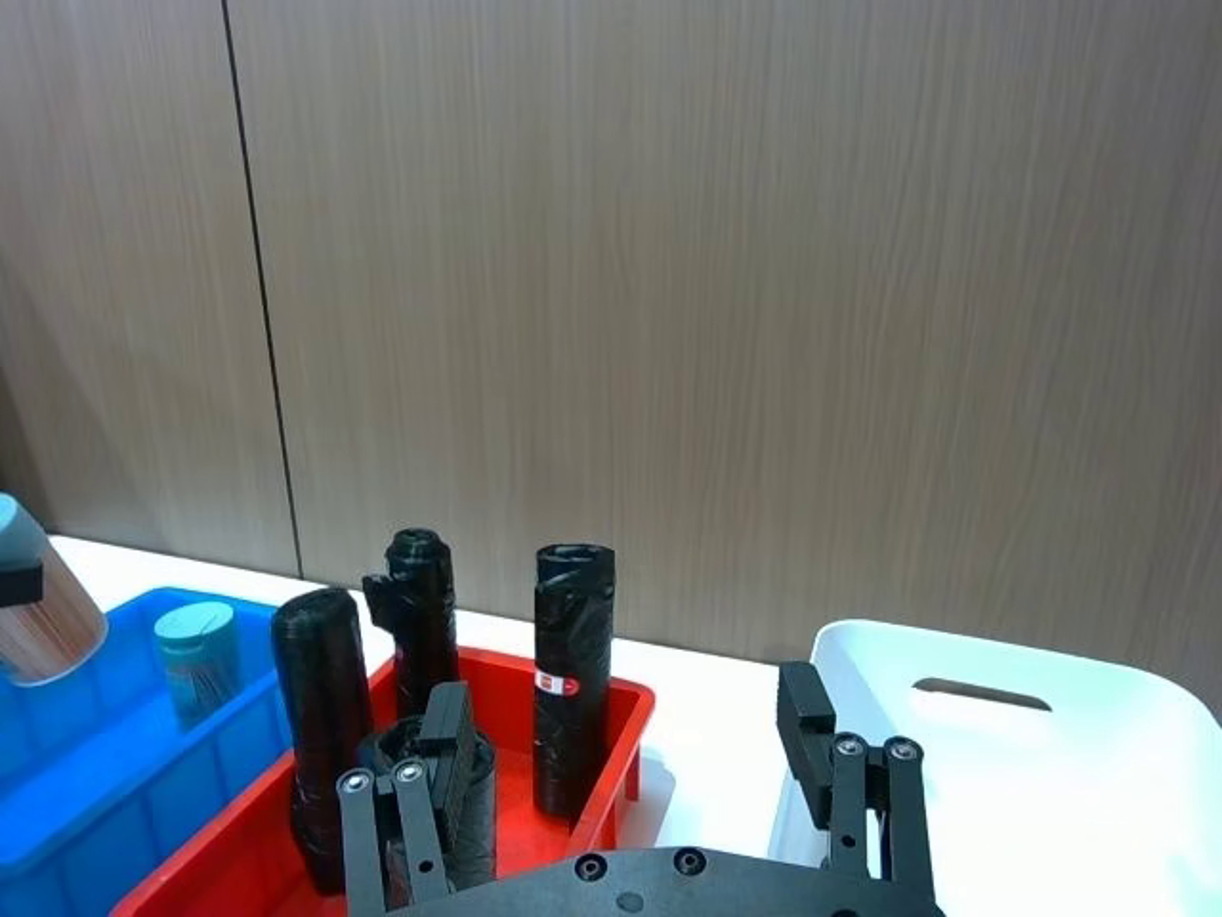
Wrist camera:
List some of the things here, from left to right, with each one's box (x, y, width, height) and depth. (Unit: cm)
blue plastic bin: [0, 588, 290, 329], 48.0 cm
red plastic bin: [113, 650, 542, 267], 36.6 cm
black plastic bag roll: [271, 588, 101, 306], 35.7 cm
black plastic bag roll: [363, 529, 95, 189], 44.5 cm
black plastic bag roll: [533, 544, 82, 276], 41.5 cm
white plastic bin: [769, 621, 453, 296], 43.3 cm

